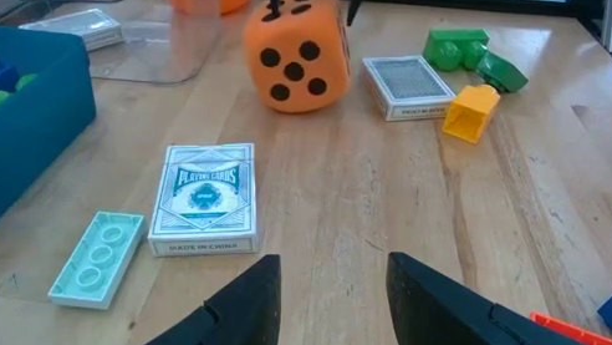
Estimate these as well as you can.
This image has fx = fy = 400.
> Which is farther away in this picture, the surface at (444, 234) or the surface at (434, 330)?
surface at (444, 234)
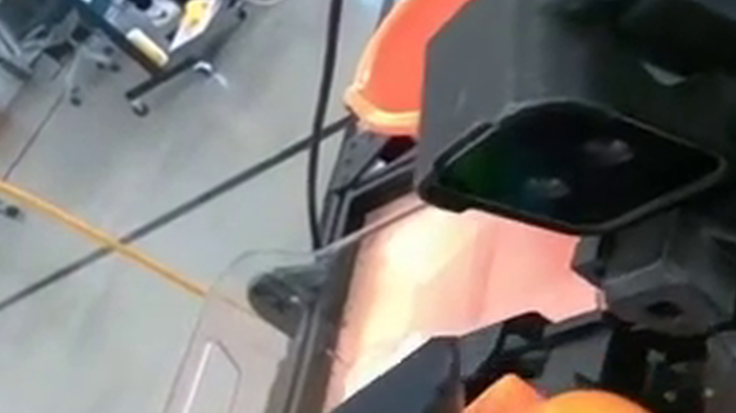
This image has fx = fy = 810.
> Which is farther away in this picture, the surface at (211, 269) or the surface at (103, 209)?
surface at (103, 209)
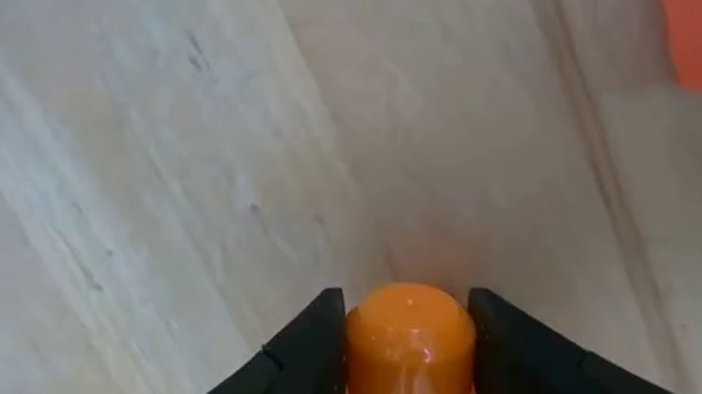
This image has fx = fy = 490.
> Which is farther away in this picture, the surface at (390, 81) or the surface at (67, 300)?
surface at (67, 300)
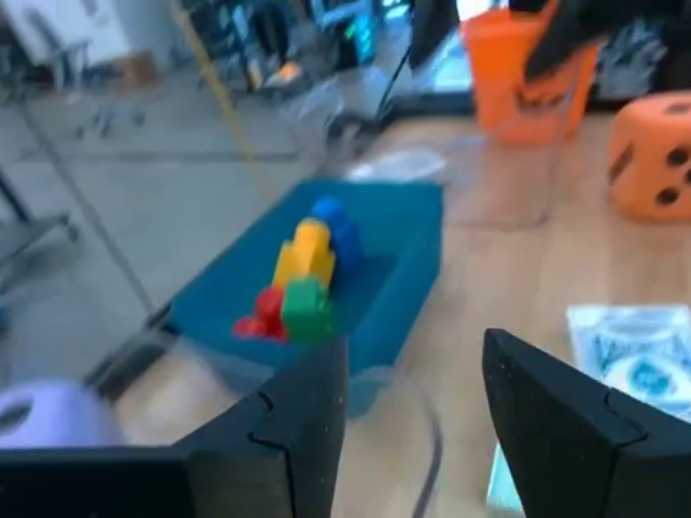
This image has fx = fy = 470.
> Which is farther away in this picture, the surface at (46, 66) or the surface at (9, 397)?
surface at (46, 66)
